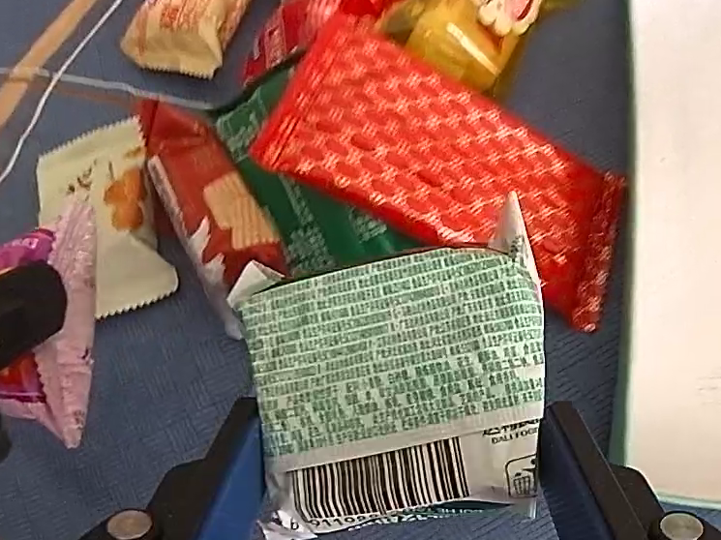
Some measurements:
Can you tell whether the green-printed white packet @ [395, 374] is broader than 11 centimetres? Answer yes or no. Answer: no
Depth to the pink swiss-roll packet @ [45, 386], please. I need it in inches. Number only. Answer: 4.8
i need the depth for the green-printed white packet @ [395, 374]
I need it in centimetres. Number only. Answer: 10.9
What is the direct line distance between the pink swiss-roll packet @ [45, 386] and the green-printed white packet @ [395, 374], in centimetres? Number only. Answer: 8.5
